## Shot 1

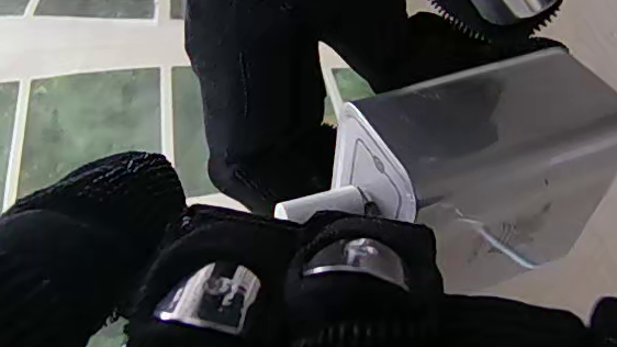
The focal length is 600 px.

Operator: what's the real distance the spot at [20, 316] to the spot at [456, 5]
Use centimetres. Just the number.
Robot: 7.8
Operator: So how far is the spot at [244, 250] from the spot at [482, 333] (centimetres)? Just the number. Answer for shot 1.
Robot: 3.0
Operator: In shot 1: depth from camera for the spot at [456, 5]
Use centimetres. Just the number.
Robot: 9.9
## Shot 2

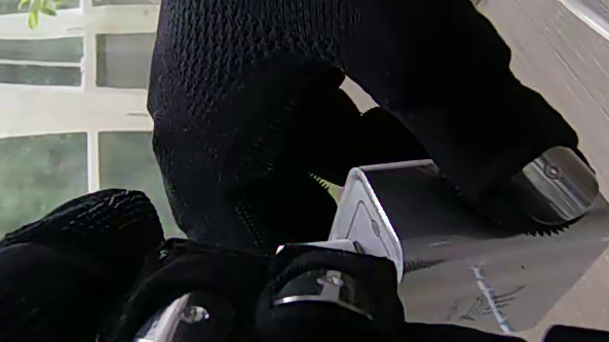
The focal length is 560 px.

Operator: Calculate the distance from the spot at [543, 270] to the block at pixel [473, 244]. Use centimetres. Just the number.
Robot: 2.2
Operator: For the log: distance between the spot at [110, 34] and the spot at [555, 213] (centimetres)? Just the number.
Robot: 79.6
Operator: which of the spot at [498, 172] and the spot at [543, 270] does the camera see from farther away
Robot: spot at [543, 270]
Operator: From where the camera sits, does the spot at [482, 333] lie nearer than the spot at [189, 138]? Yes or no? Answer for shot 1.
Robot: yes
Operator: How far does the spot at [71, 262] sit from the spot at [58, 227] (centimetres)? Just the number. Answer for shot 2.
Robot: 0.9
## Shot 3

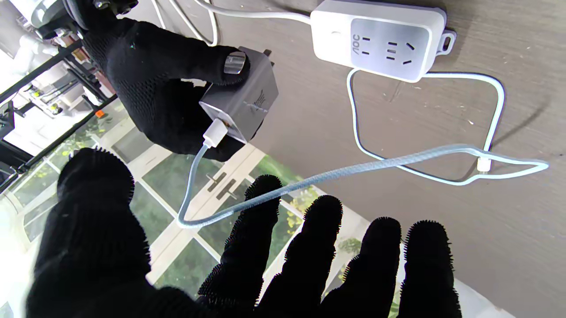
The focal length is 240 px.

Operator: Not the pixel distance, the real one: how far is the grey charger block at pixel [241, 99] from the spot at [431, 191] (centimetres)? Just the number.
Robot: 31.2
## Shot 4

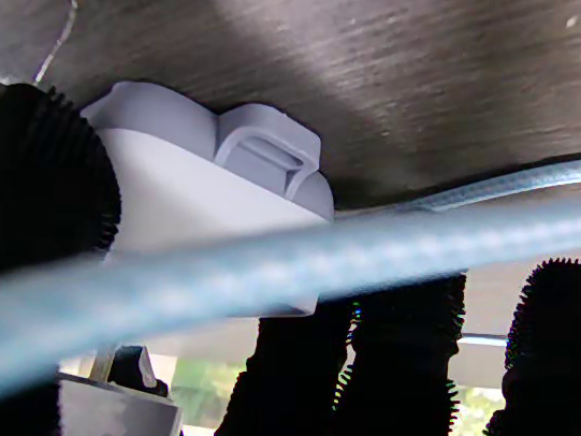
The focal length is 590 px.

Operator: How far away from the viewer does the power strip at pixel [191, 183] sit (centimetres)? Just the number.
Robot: 9.2
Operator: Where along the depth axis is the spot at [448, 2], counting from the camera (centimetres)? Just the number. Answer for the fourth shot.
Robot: 6.7
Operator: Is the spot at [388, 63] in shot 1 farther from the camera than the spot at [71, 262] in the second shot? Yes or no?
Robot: yes
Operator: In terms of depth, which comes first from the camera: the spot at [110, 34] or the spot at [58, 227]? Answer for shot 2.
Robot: spot at [58, 227]
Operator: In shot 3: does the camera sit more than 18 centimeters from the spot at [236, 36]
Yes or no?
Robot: yes
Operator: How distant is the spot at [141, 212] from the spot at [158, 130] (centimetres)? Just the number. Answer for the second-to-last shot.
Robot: 56.1
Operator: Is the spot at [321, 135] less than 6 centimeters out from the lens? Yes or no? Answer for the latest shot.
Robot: no
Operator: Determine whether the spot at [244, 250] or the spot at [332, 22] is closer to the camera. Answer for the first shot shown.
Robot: spot at [244, 250]
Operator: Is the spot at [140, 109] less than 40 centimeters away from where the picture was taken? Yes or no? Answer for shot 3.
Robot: yes
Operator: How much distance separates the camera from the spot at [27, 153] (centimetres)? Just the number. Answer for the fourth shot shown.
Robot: 7.4
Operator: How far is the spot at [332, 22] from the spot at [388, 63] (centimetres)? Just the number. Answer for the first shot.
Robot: 2.2
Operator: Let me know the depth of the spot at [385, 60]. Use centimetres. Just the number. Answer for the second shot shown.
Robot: 9.4
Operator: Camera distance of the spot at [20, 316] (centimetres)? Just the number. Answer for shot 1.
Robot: 6.9
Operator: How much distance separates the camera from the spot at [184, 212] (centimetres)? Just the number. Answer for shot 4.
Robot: 9.1
